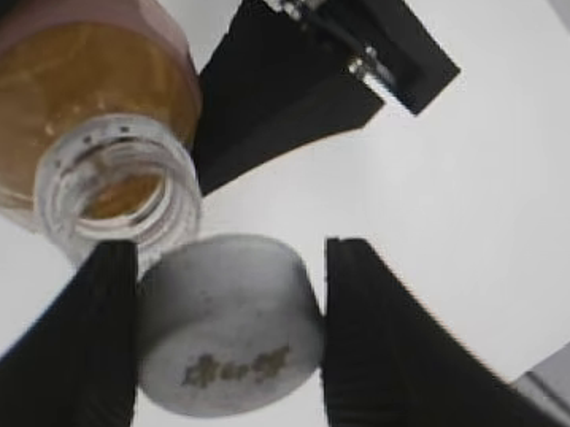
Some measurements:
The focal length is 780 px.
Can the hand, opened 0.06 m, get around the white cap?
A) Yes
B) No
A
